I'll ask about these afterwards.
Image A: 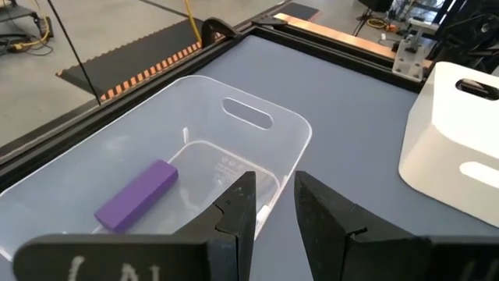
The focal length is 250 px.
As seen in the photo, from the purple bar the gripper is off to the right.
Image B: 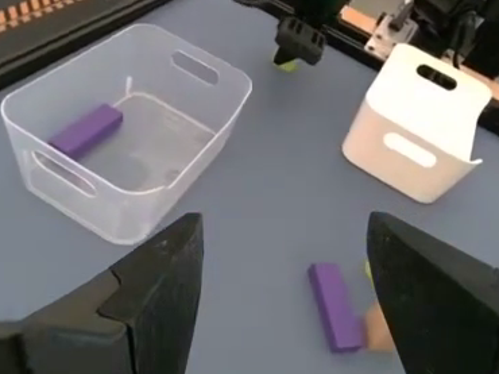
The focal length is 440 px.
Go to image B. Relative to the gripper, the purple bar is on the right.
